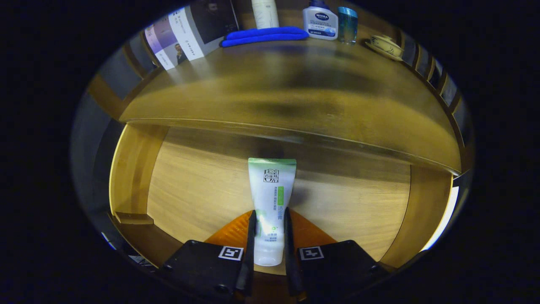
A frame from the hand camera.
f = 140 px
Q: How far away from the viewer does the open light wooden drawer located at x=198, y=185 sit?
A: 188 millimetres
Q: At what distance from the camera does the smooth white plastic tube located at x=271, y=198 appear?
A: 127 millimetres
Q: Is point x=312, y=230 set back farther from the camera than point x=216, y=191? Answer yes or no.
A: No
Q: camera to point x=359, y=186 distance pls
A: 165 millimetres
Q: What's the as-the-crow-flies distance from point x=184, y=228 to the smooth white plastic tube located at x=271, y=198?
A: 174 millimetres
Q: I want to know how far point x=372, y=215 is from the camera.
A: 147 millimetres
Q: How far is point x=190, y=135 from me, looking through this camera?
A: 220 millimetres
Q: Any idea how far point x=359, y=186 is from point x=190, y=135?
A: 295 millimetres
